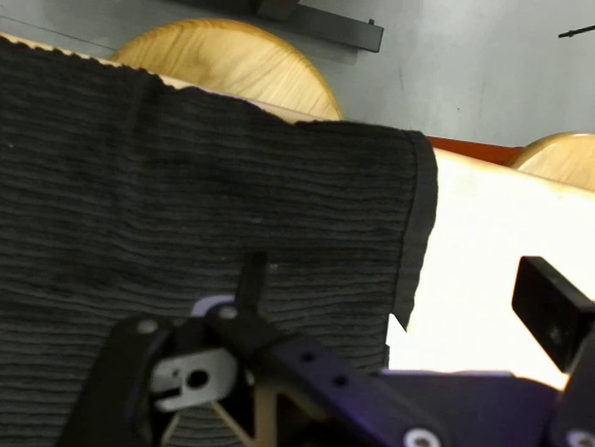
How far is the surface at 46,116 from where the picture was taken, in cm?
20.5cm.
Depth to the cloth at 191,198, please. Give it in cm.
21.1cm.
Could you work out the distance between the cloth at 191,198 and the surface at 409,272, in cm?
12.1cm.
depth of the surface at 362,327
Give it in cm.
24.4cm.
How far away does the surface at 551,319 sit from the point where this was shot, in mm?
136mm.
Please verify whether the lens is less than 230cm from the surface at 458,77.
Yes.
